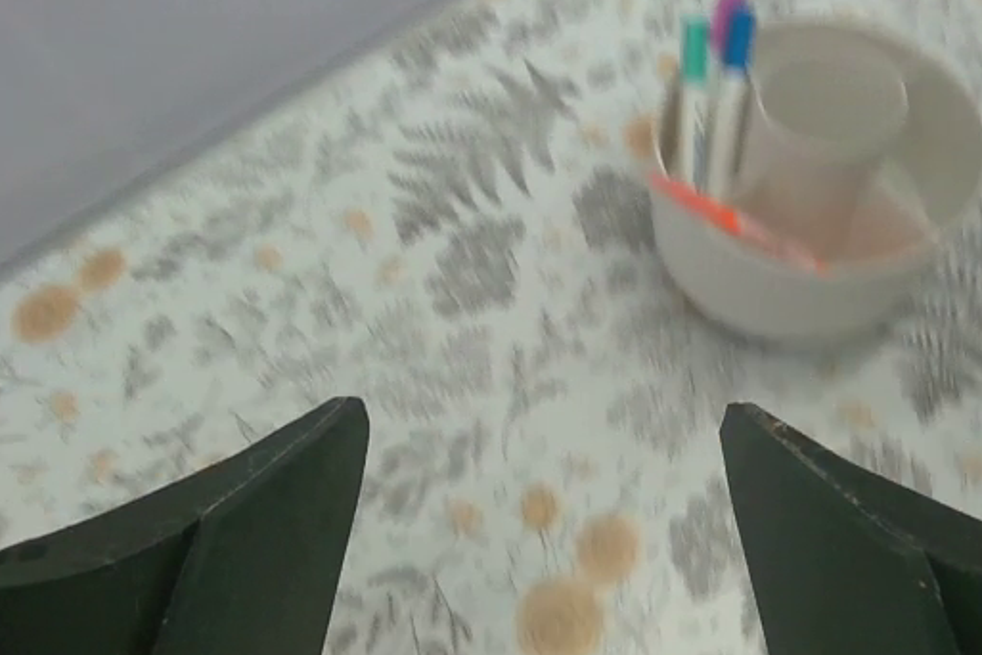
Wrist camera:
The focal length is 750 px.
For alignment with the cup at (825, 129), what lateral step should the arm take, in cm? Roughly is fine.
My estimate is 12 cm right.
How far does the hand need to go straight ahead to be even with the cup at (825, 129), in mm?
About 187 mm along the axis.
